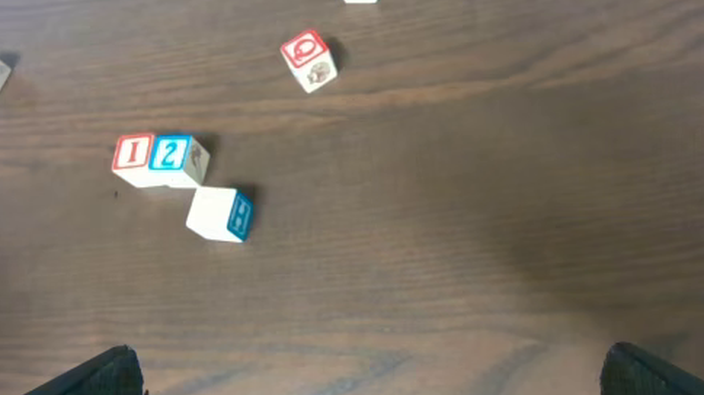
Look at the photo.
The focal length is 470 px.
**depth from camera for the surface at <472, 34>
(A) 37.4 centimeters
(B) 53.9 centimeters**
A

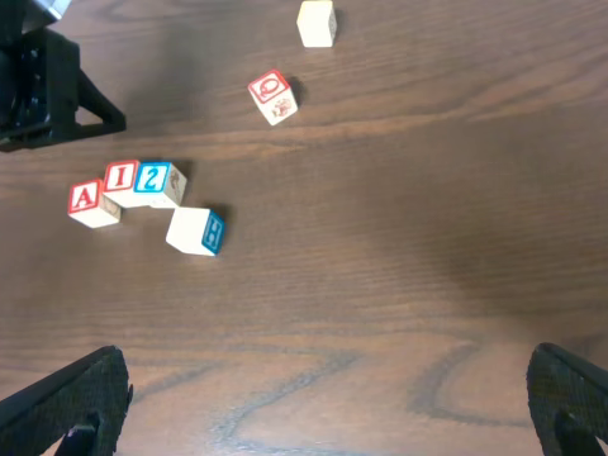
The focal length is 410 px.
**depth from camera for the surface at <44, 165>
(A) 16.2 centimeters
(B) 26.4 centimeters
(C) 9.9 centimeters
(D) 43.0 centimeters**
D

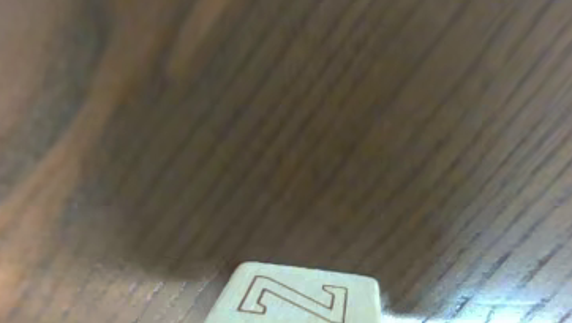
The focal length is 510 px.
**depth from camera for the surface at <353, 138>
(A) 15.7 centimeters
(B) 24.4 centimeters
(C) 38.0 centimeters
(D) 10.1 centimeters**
D

